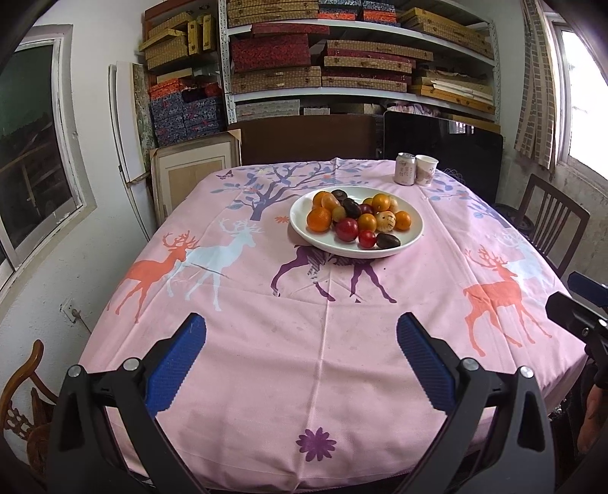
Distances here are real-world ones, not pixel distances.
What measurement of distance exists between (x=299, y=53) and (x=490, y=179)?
1.505 meters

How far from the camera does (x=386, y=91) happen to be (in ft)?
3.682

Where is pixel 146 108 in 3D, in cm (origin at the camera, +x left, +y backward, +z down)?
(107.7, -114.7, -99.4)

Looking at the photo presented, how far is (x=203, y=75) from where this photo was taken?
55.35 inches

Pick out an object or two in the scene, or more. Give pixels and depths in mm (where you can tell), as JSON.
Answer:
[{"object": "pink tablecloth", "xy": [247, 304], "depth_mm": 305}, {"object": "drink can", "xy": [404, 169], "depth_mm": 609}, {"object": "bench", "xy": [323, 380], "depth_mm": 210}, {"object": "paper cup", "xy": [426, 170], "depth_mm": 594}, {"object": "wooden chair", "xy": [550, 227]}, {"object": "white plate", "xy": [304, 231]}]

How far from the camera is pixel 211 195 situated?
2.024 feet

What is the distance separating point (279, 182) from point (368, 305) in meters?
0.491

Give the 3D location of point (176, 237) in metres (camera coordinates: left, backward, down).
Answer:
(0.261, -0.444, -0.028)

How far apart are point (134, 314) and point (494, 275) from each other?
1.940 feet

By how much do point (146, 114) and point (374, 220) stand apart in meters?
1.683

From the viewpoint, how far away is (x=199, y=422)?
6.46 inches

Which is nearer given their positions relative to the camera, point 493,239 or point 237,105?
point 493,239

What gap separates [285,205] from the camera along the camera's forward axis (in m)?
0.544

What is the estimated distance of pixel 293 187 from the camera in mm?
643

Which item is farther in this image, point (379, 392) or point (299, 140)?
point (299, 140)

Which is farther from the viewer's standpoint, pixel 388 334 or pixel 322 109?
pixel 322 109

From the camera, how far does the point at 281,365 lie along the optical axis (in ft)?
0.747

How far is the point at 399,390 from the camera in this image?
186 millimetres
